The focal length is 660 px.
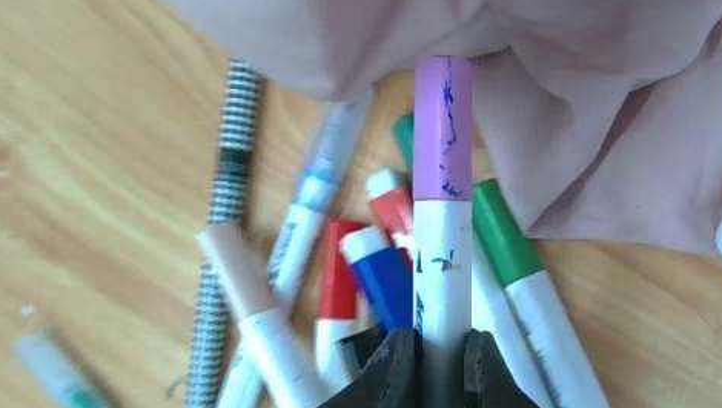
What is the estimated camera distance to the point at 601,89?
0.524 feet

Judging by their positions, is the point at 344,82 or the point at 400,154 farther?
the point at 400,154

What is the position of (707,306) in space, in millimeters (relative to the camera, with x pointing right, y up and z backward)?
(96, -28, -169)

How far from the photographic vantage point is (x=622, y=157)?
168mm

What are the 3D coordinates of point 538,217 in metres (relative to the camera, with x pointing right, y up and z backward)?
(0.049, -0.004, -0.179)

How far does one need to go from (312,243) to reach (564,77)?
0.299 ft

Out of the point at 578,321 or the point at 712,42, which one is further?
the point at 578,321

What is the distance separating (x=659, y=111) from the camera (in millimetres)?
165

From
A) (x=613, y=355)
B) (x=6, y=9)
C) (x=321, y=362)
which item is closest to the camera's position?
(x=613, y=355)

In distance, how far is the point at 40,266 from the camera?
0.256 metres

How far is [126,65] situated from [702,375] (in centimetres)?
21.4

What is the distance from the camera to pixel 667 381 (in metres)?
0.171

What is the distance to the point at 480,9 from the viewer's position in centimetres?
17.5

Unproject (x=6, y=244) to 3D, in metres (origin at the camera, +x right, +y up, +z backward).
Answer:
(-0.127, -0.016, -0.262)

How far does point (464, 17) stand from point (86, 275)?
0.526 feet

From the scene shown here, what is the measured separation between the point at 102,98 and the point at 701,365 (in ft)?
0.711

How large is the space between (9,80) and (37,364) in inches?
4.10

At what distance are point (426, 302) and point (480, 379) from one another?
3.3 cm

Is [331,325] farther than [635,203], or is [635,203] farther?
[331,325]

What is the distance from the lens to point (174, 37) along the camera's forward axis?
24.3 centimetres

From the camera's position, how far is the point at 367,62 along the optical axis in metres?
0.172

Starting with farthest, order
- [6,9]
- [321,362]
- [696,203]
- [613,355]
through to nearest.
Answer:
[6,9] → [321,362] → [613,355] → [696,203]

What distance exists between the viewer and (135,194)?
0.798ft
